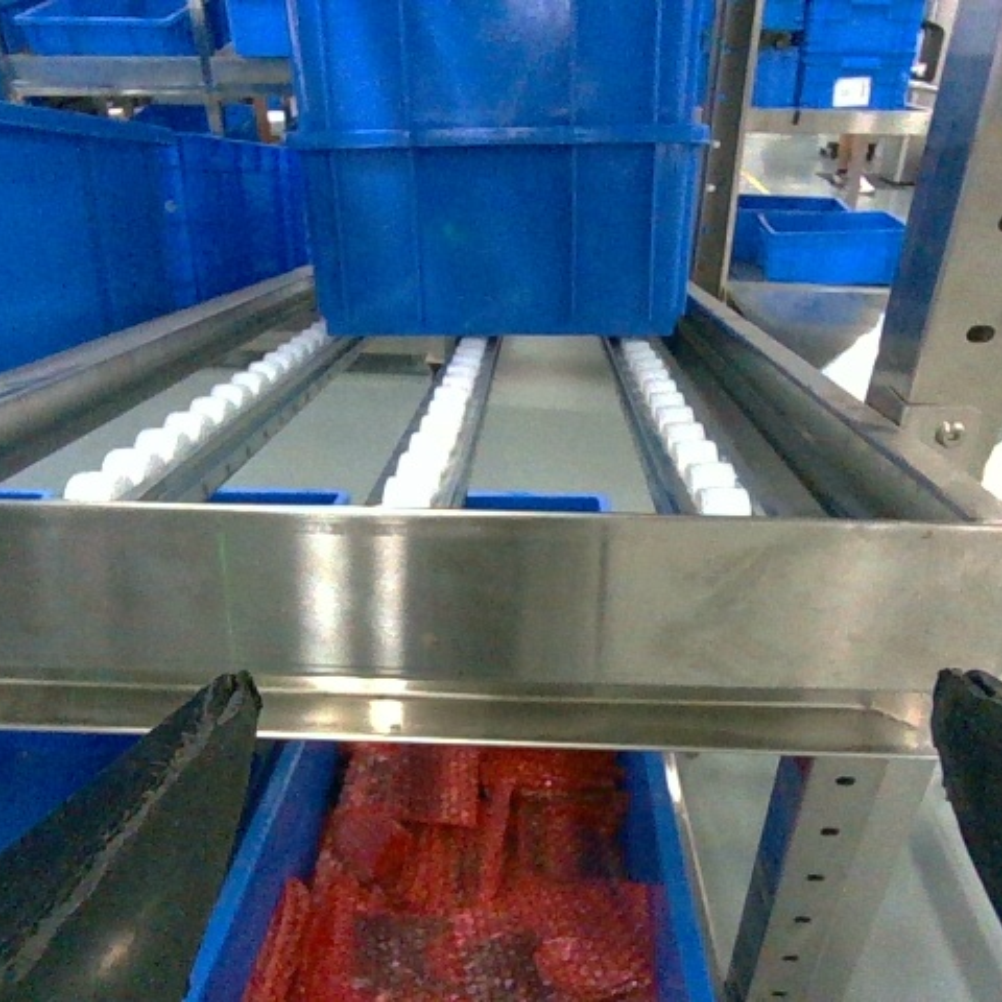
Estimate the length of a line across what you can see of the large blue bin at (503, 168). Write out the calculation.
Actual size ≈ 31.9 cm
Opposite edges: (305, 168), (696, 168)
Size in pixels = 696 - 305 = 391 px
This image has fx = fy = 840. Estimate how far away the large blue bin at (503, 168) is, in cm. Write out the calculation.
Depth = focal length · actual size / size in pixels = 840 · 31.9 / 391 = 68.5 cm
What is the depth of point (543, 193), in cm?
68.8
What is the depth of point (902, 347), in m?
0.40
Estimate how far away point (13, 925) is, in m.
0.06
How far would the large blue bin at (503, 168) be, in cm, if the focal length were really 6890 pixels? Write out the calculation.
Depth = focal length · actual size / size in pixels = 6890 · 31.9 / 391 = 562.1 cm
